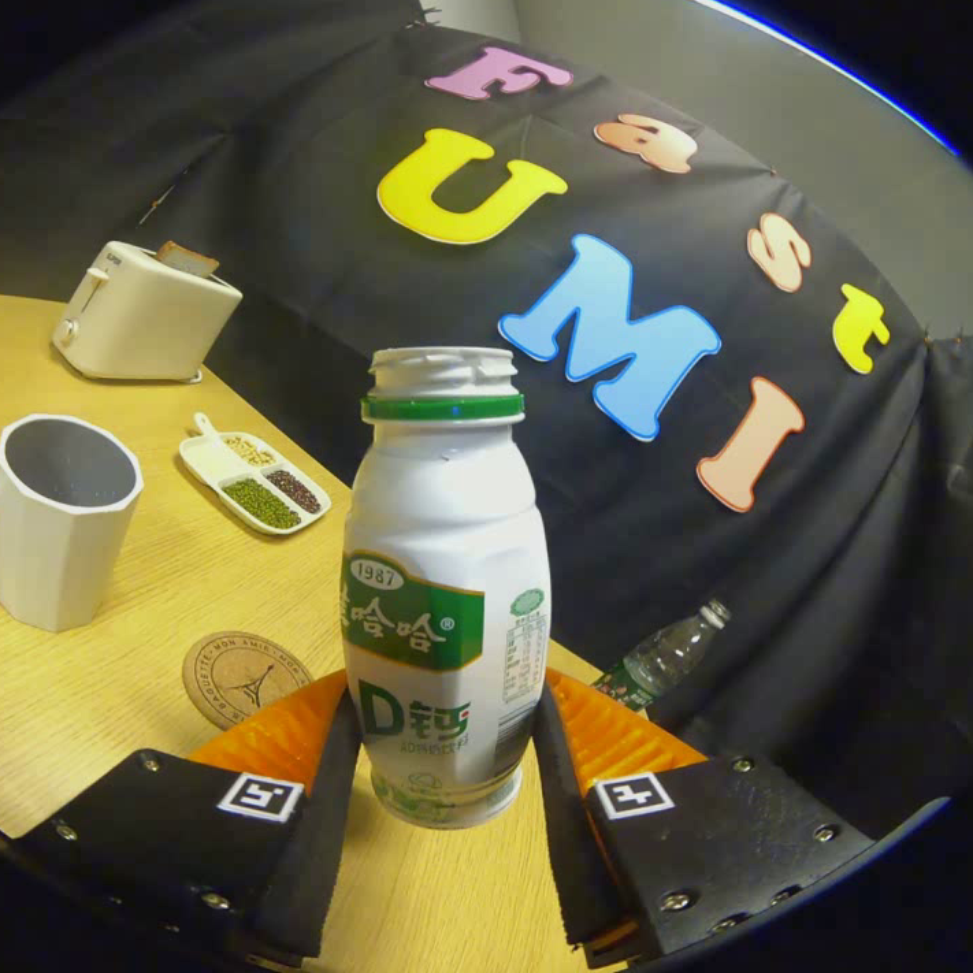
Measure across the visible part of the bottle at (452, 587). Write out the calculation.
Physical span: about 4.9 cm
Endpoints: (341, 587), (549, 587)
Span in pixels = 549 - 341 = 208 px
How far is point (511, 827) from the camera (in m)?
0.254
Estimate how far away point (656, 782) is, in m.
0.065
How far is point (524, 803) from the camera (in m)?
0.288
